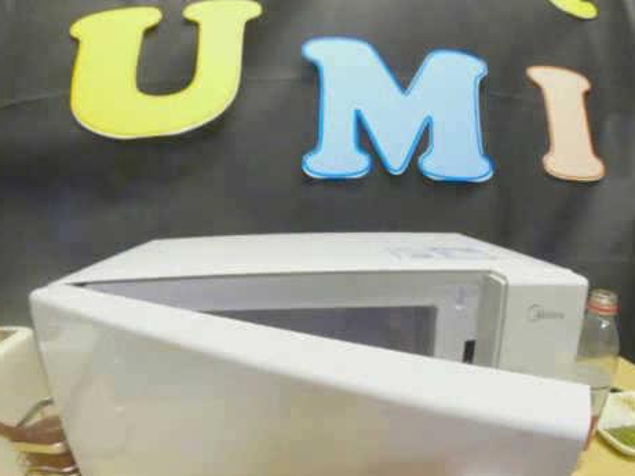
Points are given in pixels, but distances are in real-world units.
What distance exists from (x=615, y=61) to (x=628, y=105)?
151 mm

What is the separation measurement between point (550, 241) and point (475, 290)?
0.610m

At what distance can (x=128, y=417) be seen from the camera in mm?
226

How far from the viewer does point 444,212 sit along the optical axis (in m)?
0.817

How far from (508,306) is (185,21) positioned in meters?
0.800

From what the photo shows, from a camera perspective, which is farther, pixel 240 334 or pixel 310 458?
pixel 240 334

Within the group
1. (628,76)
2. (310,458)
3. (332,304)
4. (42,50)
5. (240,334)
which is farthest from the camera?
(628,76)

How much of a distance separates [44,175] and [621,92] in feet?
4.225

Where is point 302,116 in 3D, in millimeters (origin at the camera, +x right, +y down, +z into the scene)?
(-29, -256, 776)

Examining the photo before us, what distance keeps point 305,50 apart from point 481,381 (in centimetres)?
79.3

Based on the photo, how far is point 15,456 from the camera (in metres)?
0.365

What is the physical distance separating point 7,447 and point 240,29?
0.842 metres

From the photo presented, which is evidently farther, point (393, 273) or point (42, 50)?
point (42, 50)

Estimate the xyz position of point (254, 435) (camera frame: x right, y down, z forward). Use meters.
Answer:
(-0.028, 0.095, 0.169)

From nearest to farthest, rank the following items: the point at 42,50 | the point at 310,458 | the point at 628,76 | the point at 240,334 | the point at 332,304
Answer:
the point at 310,458, the point at 240,334, the point at 332,304, the point at 42,50, the point at 628,76

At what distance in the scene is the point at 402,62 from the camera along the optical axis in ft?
2.653

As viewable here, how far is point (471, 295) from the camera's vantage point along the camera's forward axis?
0.332m

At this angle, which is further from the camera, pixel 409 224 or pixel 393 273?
pixel 409 224

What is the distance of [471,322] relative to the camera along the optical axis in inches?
13.13

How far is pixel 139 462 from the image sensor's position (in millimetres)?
232

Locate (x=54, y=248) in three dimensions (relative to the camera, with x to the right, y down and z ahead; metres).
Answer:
(-0.455, -0.004, 0.667)

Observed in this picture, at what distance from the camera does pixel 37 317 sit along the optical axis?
0.944 feet

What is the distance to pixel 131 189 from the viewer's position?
0.713 metres
